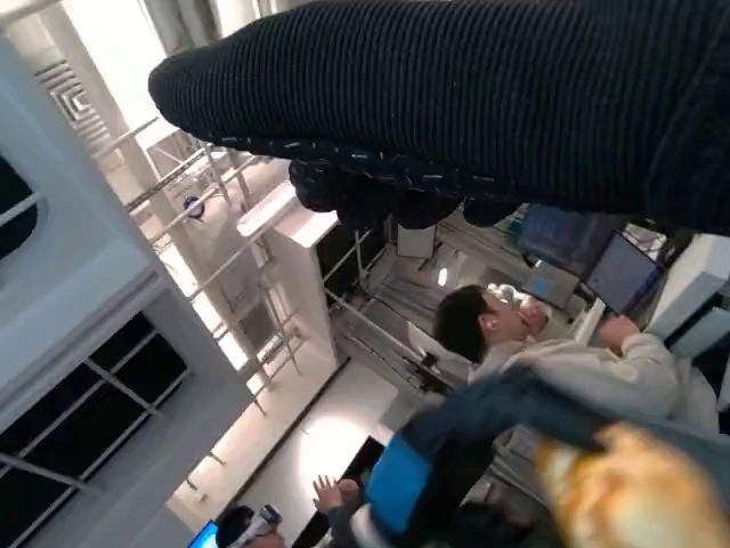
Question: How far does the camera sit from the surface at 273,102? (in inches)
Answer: Roughly 3.1 in

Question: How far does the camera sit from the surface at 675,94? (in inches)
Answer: Roughly 2.2 in

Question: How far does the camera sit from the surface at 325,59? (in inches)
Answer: Roughly 2.9 in

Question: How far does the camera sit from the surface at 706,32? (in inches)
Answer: Roughly 2.1 in

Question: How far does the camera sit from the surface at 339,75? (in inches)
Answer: Roughly 2.9 in

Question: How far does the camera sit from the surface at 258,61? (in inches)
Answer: Roughly 3.1 in

